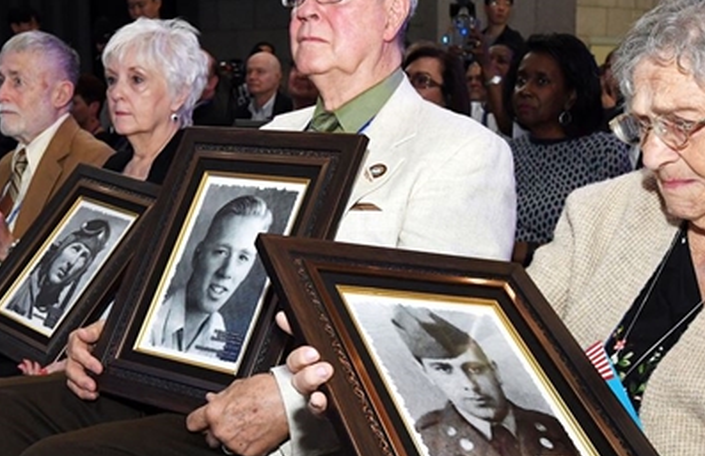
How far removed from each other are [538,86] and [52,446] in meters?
2.54

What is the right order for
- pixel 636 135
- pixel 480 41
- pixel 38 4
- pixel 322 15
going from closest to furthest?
pixel 636 135
pixel 322 15
pixel 480 41
pixel 38 4

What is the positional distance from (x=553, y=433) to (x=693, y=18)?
68 cm

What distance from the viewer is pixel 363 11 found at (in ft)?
7.58

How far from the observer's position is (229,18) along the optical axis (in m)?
13.4

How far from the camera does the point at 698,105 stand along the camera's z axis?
5.60 ft

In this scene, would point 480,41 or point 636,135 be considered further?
point 480,41

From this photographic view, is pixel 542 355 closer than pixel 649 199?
Yes

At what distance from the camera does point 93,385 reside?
225 centimetres

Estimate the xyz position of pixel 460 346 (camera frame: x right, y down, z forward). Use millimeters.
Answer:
(148, 163, 1552)

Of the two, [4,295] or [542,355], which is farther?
[4,295]

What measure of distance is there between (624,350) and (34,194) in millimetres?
1997

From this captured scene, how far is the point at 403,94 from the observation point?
2349mm

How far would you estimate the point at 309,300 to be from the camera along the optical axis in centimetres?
149

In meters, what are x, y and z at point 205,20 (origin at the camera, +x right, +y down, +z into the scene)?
(-1.75, -2.47, 13.46)

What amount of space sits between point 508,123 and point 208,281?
3.39 meters

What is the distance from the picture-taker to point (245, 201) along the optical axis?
6.72ft

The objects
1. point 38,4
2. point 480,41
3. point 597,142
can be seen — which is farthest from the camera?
point 38,4

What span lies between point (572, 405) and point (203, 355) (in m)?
0.73

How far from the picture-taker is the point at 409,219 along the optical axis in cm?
212

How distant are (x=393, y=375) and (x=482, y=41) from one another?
5.64 m

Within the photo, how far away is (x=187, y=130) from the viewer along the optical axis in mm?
2180

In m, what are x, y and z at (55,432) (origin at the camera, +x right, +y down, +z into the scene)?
(-0.62, 0.43, 2.34)
